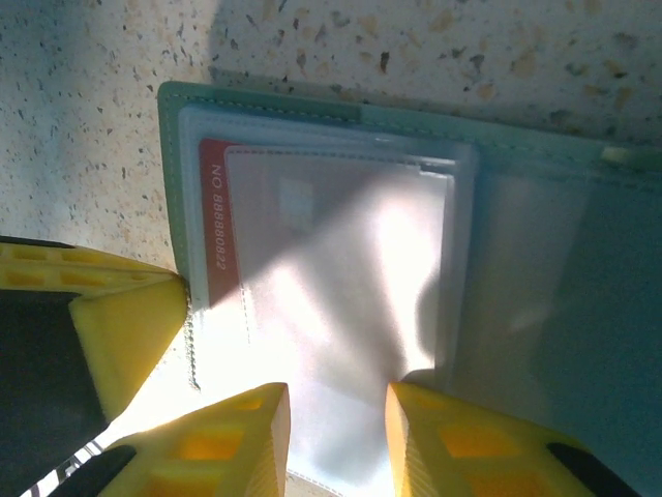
foreground pick, the point at [46, 156] vs the red credit card seen at [215, 233]: the red credit card seen at [215, 233]
spatial distance the point at [544, 299] to the point at [140, 385]: 99 mm
Euclidean the point at [243, 44]–the red credit card seen at [215, 233]: 47 mm
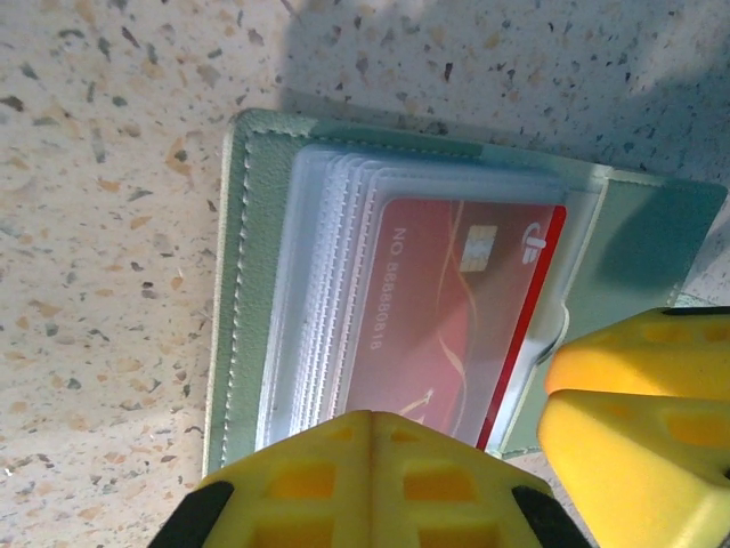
foreground pick, the red credit card seen at [456, 309] vs the point at [70, 299]: the point at [70, 299]
spatial distance the red credit card seen at [456, 309] to the point at [142, 240]: 66 mm
Euclidean the point at [567, 174]–the point at [298, 231]: 74 mm
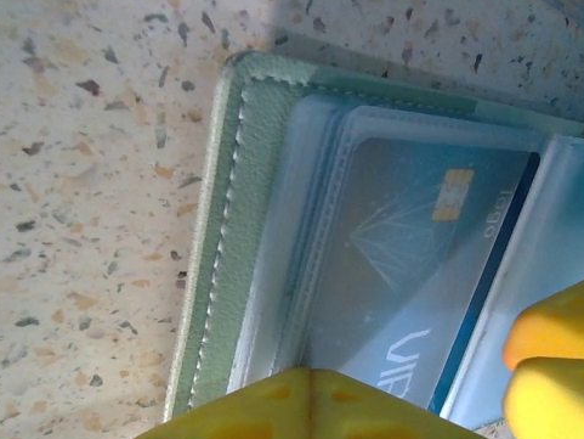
spatial distance the point at [358, 327] to the point at [443, 358]: 37 mm
Euclidean the point at [273, 273]–the card holder seen at [220, 247]: 11 mm
